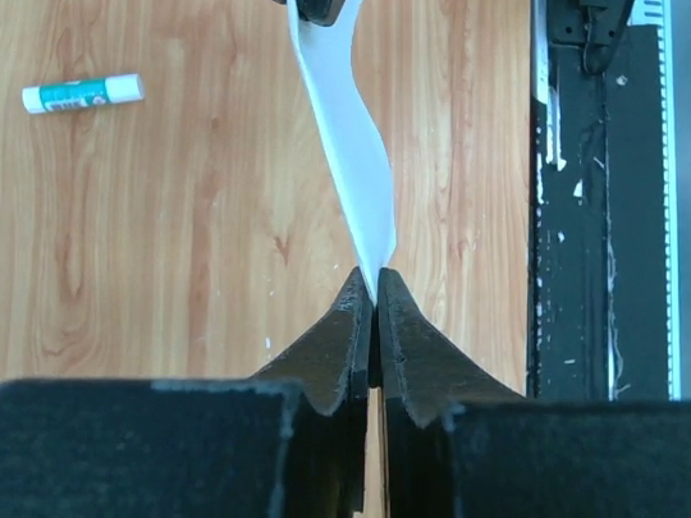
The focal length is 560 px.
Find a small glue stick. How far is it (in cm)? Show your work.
Position in the image: (94, 92)
Edge pixels: (23, 102), (141, 86)
Apparent span = sqrt((141 - 23)^2 + (102 - 86)^2) = 119 px
Actual span ≈ 8.5 cm
Distance = focal length * actual span / apparent span = 560 * 8.5 / 119 = 40.0 cm
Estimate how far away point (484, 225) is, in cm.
46.2
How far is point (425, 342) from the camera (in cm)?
9.5
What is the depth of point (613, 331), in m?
0.468
